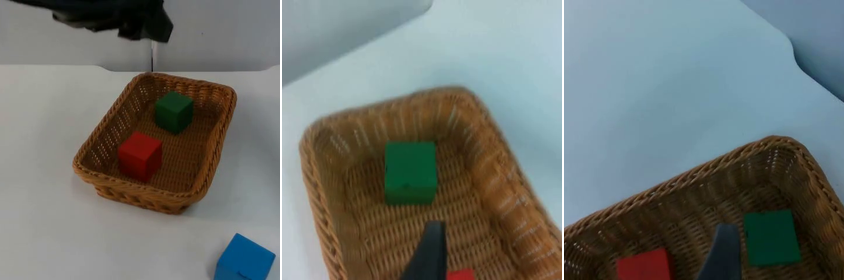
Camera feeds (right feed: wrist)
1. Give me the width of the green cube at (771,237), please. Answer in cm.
It measures about 4.8 cm.
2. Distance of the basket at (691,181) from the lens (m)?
Maybe 0.372 m.
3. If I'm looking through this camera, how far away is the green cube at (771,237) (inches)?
It's 13.7 in away.
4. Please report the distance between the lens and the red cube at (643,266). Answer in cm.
I'd estimate 34.4 cm.
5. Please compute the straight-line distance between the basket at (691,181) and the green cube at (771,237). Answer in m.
Approximately 0.097 m.
